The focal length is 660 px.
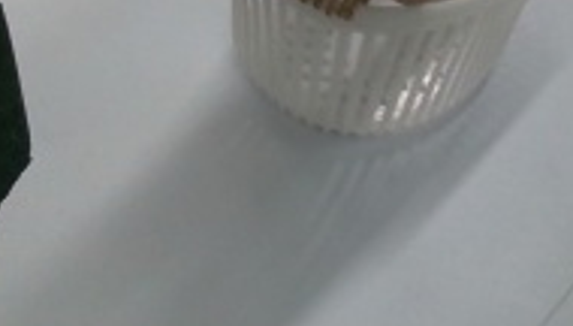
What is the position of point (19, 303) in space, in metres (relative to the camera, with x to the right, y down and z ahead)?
(-0.090, 0.047, 0.230)

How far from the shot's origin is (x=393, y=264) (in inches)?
9.65

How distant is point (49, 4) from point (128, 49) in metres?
0.043

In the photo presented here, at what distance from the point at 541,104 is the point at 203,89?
0.145 meters

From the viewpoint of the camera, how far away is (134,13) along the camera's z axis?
28.7 cm

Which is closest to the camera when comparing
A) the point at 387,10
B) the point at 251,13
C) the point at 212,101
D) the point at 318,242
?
the point at 387,10

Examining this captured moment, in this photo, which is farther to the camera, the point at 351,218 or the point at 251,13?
the point at 351,218

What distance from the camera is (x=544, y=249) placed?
25.1 cm

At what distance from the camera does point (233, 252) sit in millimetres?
243

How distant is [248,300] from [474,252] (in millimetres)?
86

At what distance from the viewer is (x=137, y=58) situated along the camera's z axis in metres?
0.276

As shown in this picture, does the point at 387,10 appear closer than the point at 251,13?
Yes

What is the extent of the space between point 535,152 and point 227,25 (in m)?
0.142

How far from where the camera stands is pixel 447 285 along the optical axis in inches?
9.56

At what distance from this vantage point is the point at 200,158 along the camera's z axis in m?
0.258

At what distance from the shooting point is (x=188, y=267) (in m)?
0.240

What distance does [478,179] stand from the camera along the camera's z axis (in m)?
0.262

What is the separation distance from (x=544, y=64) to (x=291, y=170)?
0.128 meters

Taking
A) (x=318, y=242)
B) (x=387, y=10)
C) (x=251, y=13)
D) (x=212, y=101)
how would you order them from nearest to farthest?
(x=387, y=10)
(x=251, y=13)
(x=318, y=242)
(x=212, y=101)

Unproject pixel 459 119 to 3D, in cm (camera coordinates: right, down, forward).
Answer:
(7.3, -1.9, 27.4)

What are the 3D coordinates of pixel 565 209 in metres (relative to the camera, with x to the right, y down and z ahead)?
(0.110, 0.018, 0.258)

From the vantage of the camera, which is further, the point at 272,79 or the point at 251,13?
the point at 272,79
